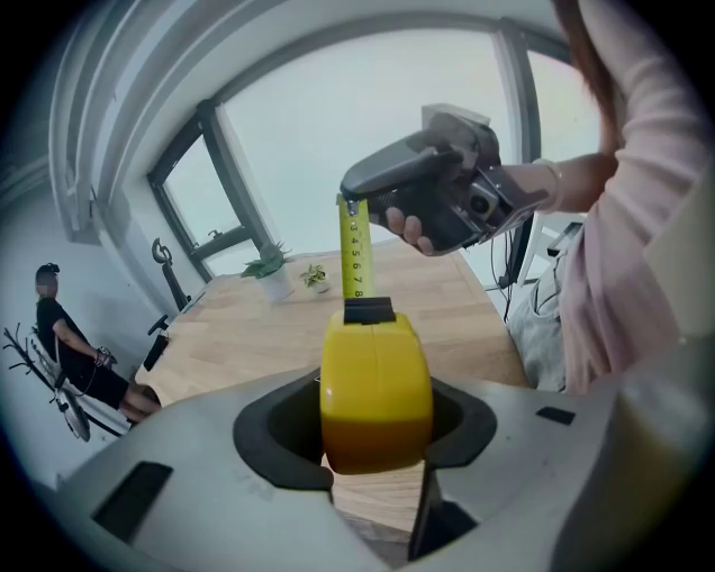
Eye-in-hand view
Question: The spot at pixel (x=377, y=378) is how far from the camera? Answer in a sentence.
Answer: The camera sees the spot at pixel (x=377, y=378) at a depth of 7.5 centimeters.

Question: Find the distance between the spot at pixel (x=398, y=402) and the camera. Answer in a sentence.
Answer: The distance from the camera to the spot at pixel (x=398, y=402) is 6.8 centimeters.

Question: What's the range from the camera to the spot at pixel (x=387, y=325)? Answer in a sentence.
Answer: The spot at pixel (x=387, y=325) lies at roughly 9.4 centimeters from the camera.

